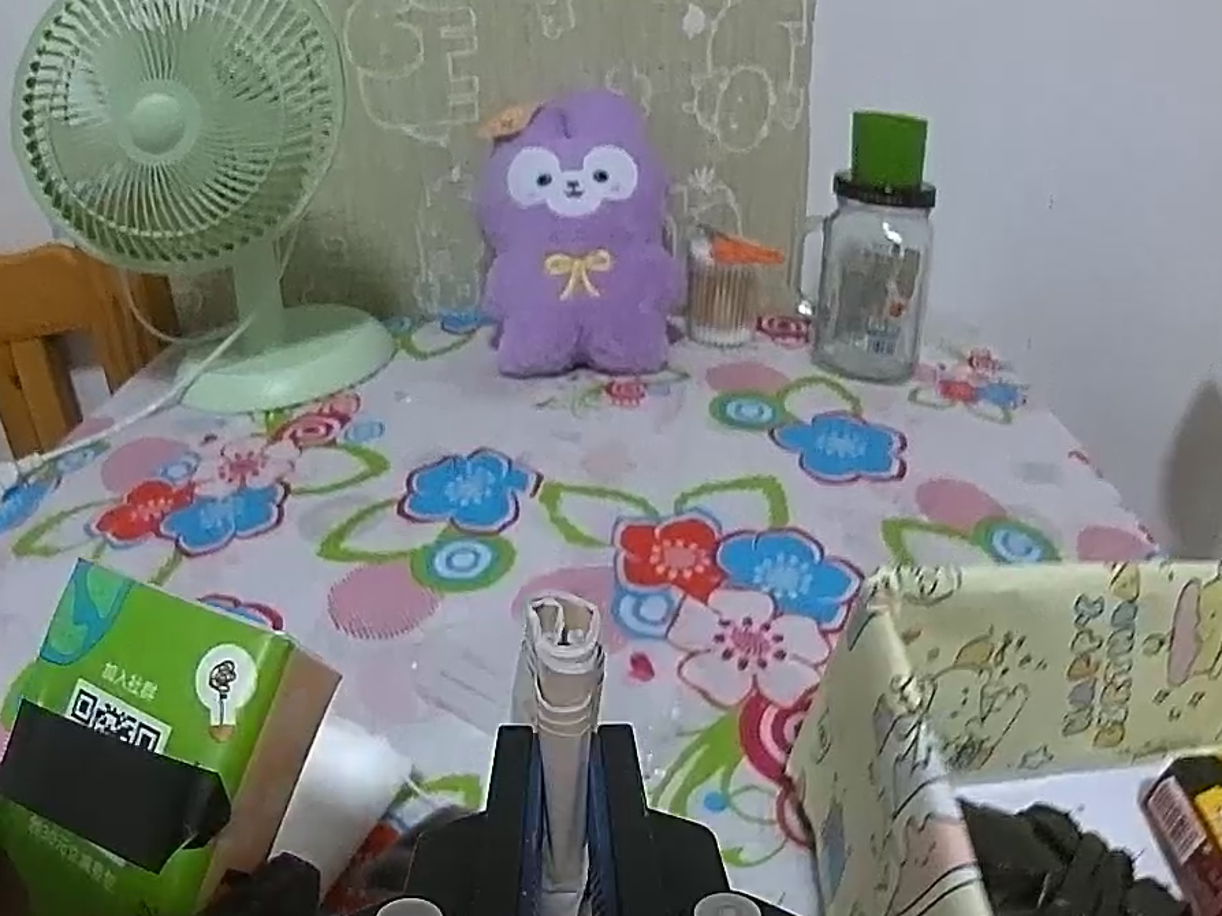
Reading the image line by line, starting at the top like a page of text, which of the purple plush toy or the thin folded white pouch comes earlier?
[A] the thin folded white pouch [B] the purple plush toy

B

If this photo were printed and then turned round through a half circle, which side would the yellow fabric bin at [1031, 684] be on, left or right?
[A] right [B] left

B

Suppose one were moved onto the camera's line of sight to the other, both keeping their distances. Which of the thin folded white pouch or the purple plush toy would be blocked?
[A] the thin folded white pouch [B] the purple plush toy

B

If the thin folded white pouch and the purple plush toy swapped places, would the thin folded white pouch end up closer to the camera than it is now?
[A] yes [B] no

B

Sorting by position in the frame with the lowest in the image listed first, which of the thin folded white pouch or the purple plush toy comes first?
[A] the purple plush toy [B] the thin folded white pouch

B

